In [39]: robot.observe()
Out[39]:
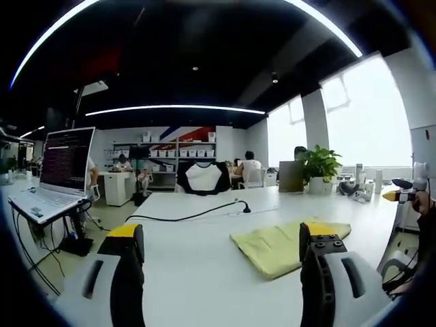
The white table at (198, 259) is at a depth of 0.9 ft.
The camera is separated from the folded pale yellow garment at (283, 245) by 1.0 ft.
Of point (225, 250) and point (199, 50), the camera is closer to point (225, 250).
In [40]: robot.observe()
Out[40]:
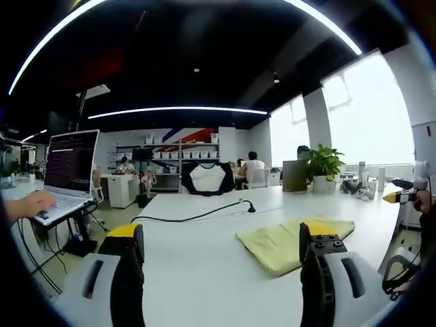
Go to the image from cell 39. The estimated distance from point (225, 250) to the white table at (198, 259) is 0.3 ft.
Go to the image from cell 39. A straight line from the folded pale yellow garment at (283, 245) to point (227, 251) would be 0.5 ft long.
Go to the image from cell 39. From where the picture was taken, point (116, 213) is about 7.0 ft away.
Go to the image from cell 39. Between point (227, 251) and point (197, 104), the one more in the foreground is point (227, 251).
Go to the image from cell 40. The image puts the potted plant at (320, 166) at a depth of 2.8 ft.
